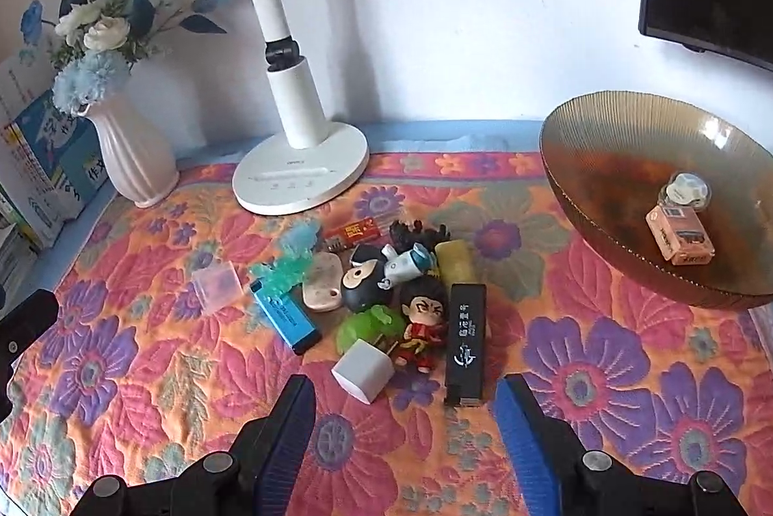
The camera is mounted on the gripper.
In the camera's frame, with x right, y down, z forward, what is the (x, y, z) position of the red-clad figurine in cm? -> [1.3, 2.7, 26.3]
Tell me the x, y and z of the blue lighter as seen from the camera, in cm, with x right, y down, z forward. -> [-8.7, 2.8, 28.9]
